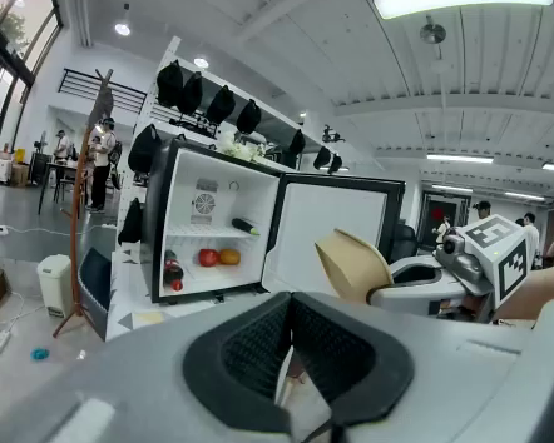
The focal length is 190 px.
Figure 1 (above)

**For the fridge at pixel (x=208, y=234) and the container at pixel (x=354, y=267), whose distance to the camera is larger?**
The fridge

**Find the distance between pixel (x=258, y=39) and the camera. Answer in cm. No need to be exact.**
159 centimeters

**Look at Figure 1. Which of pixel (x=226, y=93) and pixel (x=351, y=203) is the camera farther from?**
Pixel (x=226, y=93)

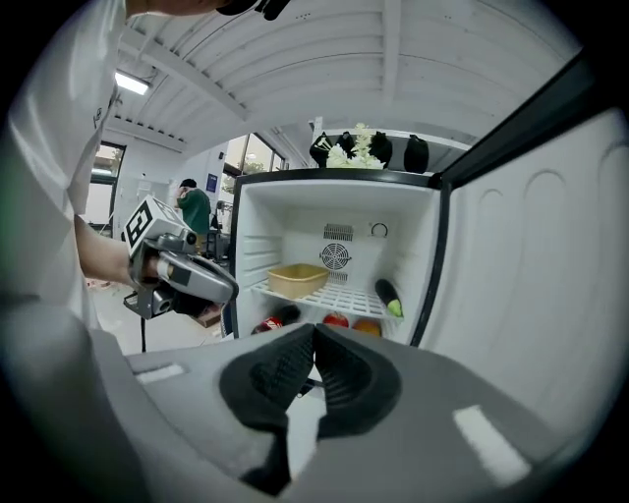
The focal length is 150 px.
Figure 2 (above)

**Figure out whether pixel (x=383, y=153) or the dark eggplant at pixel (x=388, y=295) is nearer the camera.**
The dark eggplant at pixel (x=388, y=295)

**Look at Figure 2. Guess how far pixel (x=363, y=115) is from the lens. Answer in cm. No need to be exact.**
141 centimeters

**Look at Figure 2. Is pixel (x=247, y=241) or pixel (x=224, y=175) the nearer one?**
Pixel (x=247, y=241)

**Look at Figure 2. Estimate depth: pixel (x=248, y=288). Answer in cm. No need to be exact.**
34 centimeters

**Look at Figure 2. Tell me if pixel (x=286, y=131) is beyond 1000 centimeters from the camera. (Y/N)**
N

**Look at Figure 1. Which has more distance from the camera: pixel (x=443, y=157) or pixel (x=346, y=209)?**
Pixel (x=443, y=157)

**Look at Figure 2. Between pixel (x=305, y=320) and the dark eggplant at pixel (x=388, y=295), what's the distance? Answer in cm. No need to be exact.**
31 centimeters

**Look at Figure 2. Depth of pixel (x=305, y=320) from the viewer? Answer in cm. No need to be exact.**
49 centimeters

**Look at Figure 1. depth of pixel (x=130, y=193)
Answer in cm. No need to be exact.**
90 centimeters

